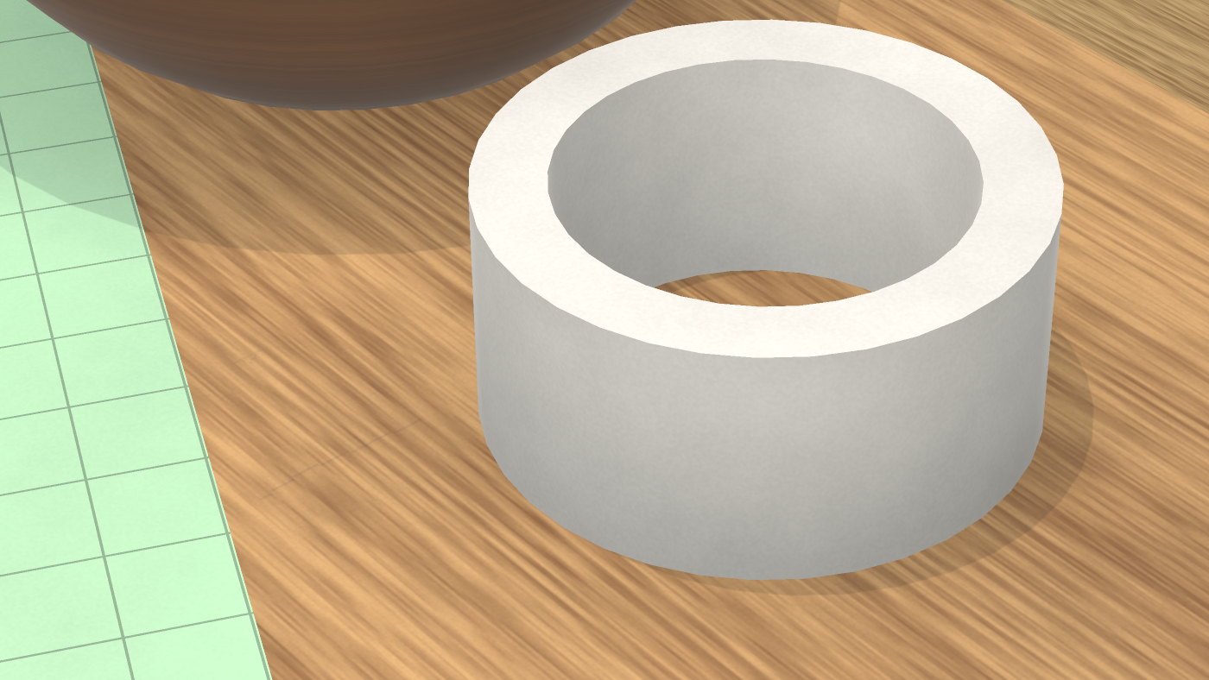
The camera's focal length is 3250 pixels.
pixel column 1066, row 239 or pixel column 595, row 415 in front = Pixel column 595, row 415.
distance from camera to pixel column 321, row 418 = 591 mm.
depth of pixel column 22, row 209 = 645 mm.
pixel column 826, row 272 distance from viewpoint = 623 mm.
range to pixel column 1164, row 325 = 610 mm.
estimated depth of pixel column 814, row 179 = 611 mm.
